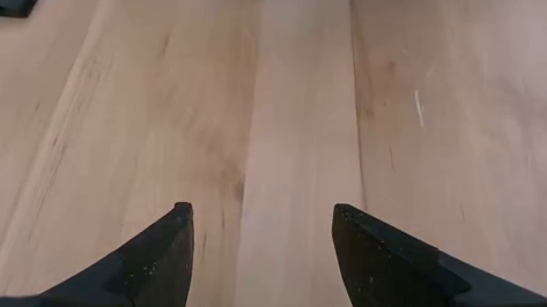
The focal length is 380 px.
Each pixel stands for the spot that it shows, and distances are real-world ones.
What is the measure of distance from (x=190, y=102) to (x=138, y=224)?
0.059 m

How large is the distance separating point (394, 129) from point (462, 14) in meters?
0.081

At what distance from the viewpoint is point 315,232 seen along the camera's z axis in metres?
0.141

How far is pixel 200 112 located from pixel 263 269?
7.3 cm

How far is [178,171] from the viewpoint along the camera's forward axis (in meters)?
0.151

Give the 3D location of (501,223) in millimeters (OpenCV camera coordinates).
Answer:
(82, 25, 145)

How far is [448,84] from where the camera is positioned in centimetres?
17.5

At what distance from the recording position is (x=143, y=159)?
6.03 inches

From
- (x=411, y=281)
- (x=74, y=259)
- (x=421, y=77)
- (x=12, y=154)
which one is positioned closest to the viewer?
(x=411, y=281)

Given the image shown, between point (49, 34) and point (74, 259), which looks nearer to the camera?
point (74, 259)

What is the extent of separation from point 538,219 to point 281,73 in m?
0.115

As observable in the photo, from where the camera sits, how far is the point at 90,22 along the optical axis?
0.192 meters

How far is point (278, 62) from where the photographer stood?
0.179 meters

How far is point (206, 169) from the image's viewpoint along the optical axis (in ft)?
0.498

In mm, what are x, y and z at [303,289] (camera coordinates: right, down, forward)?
(10, 47, 131)

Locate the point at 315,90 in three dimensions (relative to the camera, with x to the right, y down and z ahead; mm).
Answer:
(18, -28, 172)

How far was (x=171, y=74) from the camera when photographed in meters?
0.175

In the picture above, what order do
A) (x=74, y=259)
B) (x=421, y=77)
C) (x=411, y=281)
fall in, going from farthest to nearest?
(x=421, y=77)
(x=74, y=259)
(x=411, y=281)

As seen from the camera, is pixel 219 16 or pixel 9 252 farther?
pixel 219 16

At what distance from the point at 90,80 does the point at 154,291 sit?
139 mm

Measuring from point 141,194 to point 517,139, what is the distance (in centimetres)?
15.3

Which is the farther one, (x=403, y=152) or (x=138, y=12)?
(x=138, y=12)

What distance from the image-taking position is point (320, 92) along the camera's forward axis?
17.2 cm
